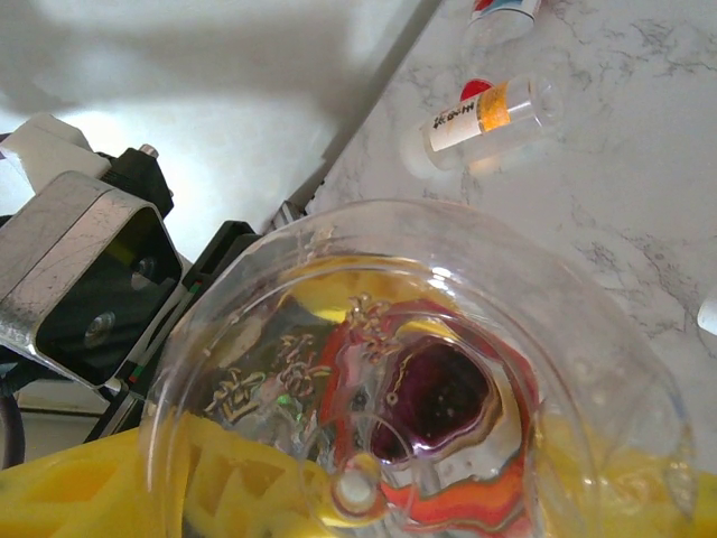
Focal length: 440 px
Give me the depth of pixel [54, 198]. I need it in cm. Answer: 10.6 cm, roughly.
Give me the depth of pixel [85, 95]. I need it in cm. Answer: 55.1 cm, roughly.
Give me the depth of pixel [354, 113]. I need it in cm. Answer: 70.7 cm, roughly.
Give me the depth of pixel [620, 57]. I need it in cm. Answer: 36.0 cm, roughly.
